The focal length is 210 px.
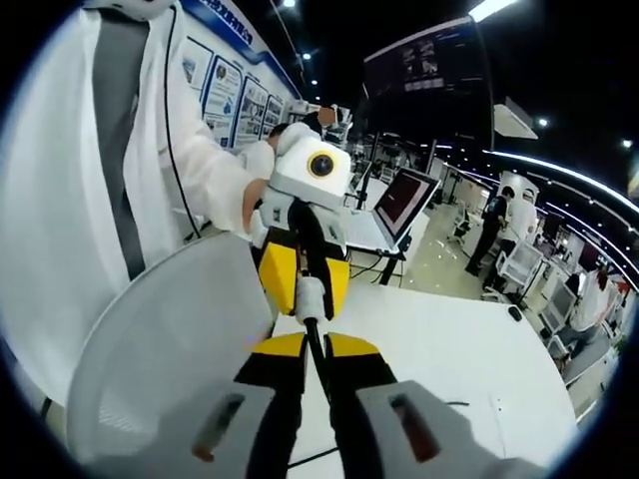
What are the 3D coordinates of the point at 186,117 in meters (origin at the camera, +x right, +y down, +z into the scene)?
(-0.217, -0.200, 0.248)

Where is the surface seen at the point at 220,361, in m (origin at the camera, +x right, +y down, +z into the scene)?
(-0.163, 0.200, 0.275)

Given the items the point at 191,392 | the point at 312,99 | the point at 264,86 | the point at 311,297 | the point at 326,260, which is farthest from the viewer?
the point at 312,99

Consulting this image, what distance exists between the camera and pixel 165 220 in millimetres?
236

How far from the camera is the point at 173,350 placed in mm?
196

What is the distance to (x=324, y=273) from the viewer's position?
0.493 ft

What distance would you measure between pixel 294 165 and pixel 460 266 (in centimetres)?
369.8

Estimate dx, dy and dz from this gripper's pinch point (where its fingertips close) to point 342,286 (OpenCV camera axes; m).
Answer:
(0.012, -0.029, 0.019)

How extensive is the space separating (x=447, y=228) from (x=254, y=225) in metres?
5.258

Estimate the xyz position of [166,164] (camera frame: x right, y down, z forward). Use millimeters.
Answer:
(-231, -114, 239)

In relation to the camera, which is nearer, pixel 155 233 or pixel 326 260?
pixel 326 260

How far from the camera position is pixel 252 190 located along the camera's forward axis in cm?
25.6

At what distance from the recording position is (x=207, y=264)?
0.918ft

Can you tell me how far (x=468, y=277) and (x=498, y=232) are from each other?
923mm

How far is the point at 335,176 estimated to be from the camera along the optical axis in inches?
8.06

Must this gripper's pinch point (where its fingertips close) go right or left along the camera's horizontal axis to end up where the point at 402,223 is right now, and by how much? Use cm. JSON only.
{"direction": "right", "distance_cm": 24.2}

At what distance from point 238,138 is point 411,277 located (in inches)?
107.35

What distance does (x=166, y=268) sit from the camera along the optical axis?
0.210 m

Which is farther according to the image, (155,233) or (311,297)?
(155,233)

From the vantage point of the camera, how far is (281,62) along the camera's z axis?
2.263 metres

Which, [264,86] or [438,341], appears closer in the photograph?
[438,341]

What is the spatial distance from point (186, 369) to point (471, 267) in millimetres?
3845

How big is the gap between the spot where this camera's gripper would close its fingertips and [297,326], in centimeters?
36.1

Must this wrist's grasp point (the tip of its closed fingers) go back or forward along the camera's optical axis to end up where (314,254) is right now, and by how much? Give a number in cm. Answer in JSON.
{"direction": "forward", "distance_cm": 4.6}

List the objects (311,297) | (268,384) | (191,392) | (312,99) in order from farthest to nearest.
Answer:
1. (312,99)
2. (191,392)
3. (311,297)
4. (268,384)

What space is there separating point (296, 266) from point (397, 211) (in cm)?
59.5

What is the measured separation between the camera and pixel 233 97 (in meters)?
1.775
